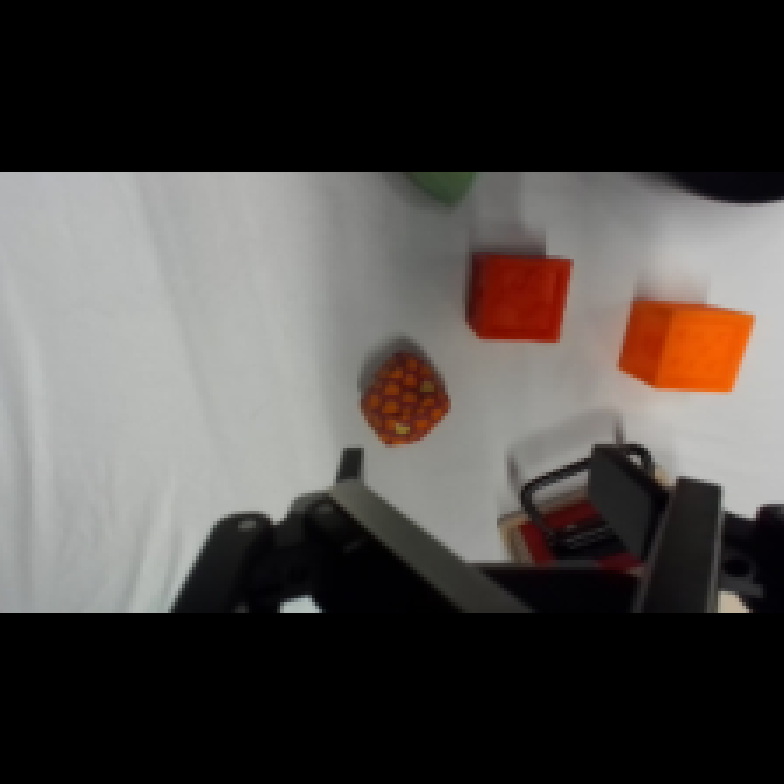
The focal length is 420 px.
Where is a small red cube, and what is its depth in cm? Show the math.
Pixel: (512, 299)
Endpoints: (474, 295), (565, 302)
Size in the image = sqrt((565 - 474)^2 + (302 - 295)^2) = 91 px
Real size ≈ 6.0 cm
Distance = focal length * real size / size in the image = 420 * 6.0 / 91 = 27.7 cm
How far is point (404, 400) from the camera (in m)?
0.305
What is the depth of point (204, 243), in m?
0.320
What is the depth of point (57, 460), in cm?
38.2
